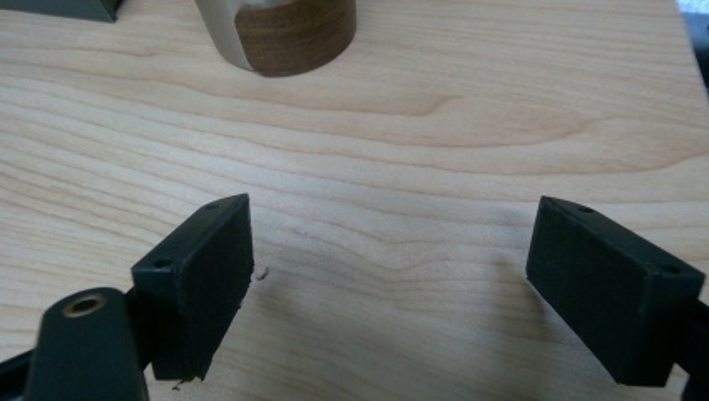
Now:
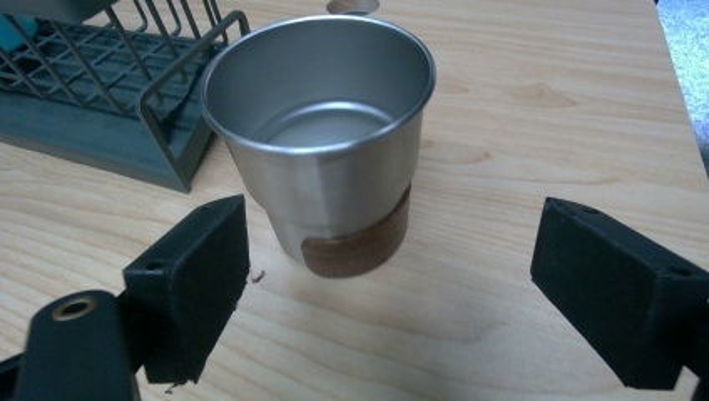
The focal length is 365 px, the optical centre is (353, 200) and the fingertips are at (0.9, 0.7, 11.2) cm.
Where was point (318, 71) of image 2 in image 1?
out of view
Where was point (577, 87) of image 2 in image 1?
out of view
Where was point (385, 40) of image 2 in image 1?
out of view
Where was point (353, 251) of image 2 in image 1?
[294, 24]
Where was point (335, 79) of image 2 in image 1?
out of view
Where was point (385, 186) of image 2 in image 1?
out of view
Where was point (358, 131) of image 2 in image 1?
out of view
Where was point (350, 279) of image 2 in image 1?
[296, 78]
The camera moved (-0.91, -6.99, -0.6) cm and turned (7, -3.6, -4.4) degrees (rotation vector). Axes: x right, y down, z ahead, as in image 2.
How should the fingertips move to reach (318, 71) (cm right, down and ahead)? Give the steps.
In image 1: out of view, so can't triangulate
Depth ≈ 15.8 cm
Right of the camera = (x − centre x) × depth ÷ focal length = (318 − 353) × 15.8 ÷ 365 = -1.5 cm
Down from the camera = (y − centre y) × depth ÷ focal length = (71 − 200) × 15.8 ÷ 365 = -5.6 cm
Offset = (right, down, depth) − fingertips = (-1.5, -5.6, 15.8) − (0.9, 0.7, 11.2) = (-2.4, -6.3, 4.6) cm
Is that point where the fingertips would close? no
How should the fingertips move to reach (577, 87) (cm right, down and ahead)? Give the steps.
In image 1: out of view, so can't triangulate
Depth ≈ 24.0 cm
Right of the camera ≈ 14.9 cm
Down from the camera ≈ -7.5 cm
Offset = (right, down, depth) − fingertips = (14.9, -7.5, 24.0) − (0.9, 0.7, 11.2) = (14.0, -8.2, 12.8) cm
Is that point where the fingertips would close? no
